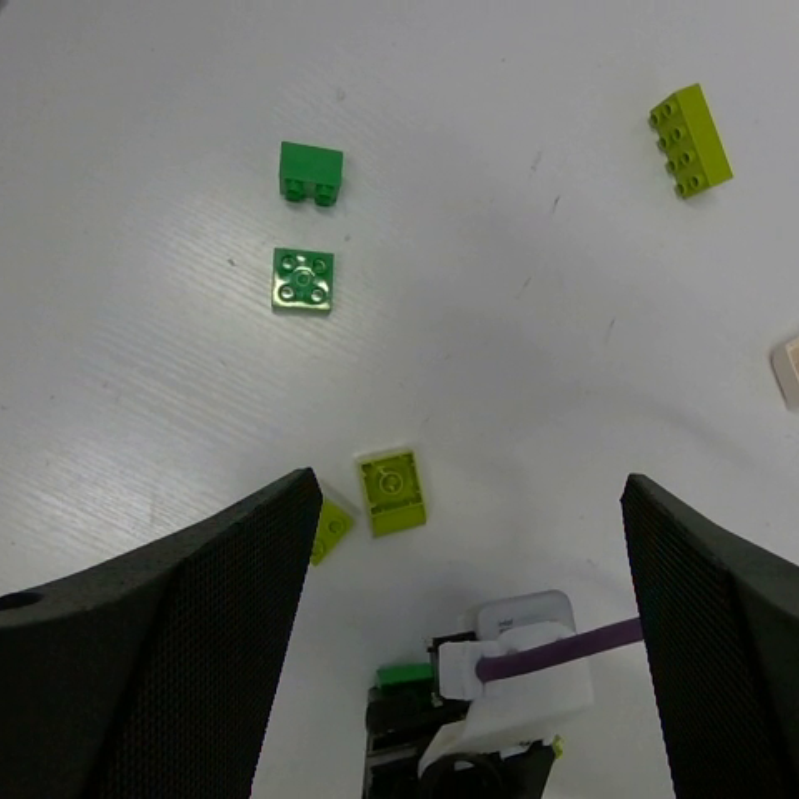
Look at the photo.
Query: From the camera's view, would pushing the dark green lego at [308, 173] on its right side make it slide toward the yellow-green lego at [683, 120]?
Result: No
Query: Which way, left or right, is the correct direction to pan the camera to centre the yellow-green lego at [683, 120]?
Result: Right
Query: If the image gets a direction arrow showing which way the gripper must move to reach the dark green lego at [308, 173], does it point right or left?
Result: Left
